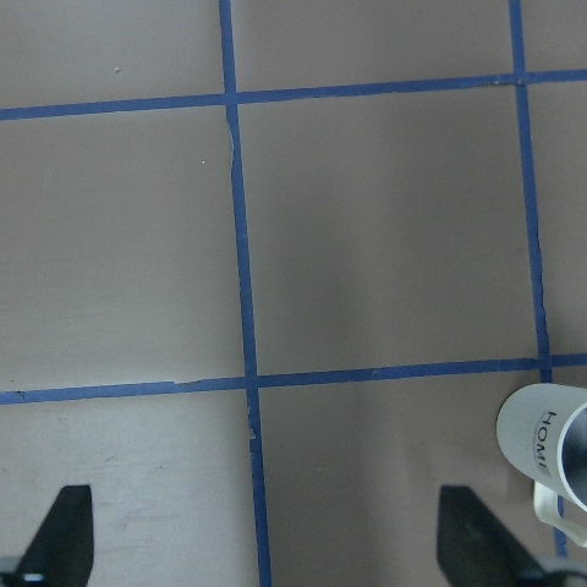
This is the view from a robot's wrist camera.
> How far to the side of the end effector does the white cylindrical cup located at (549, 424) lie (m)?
0.212 metres right.
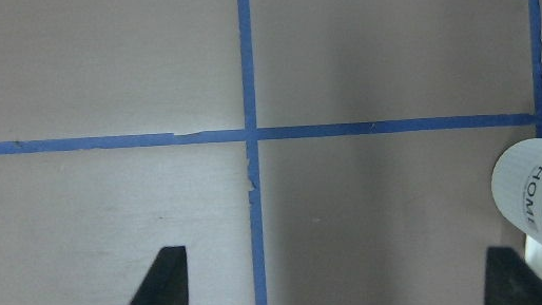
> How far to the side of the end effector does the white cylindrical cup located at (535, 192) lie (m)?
0.147 metres right.
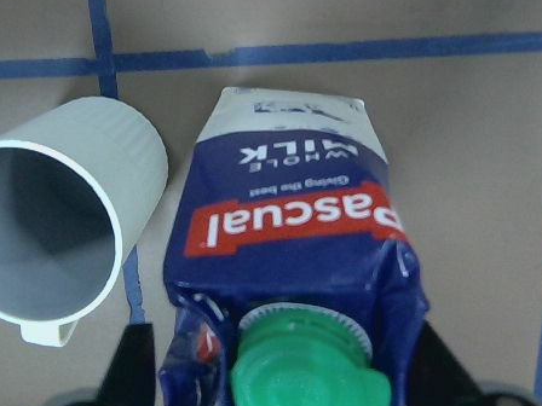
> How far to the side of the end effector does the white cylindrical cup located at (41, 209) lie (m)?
0.115 metres left.
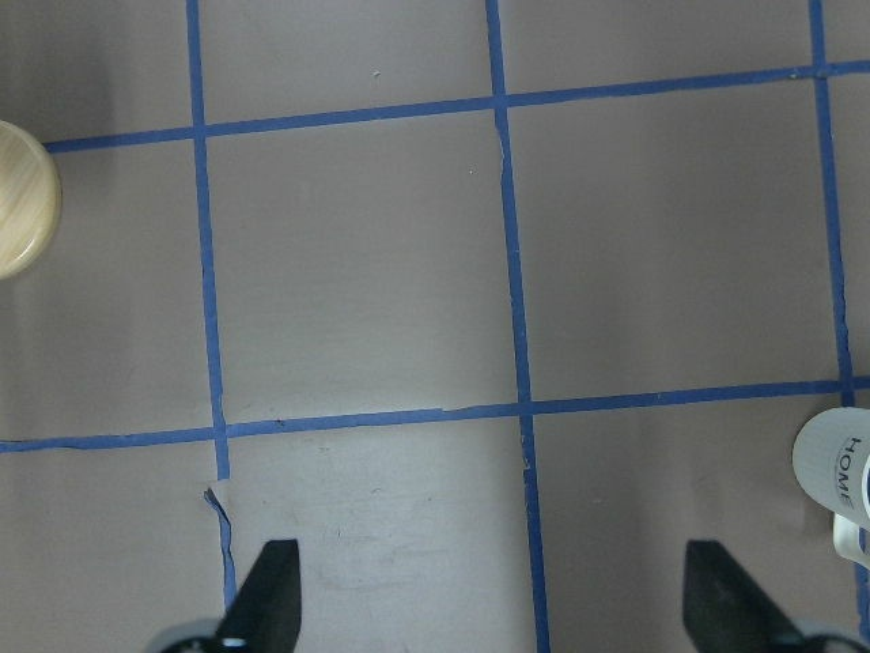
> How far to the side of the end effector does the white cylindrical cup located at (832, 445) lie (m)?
0.248 metres right.
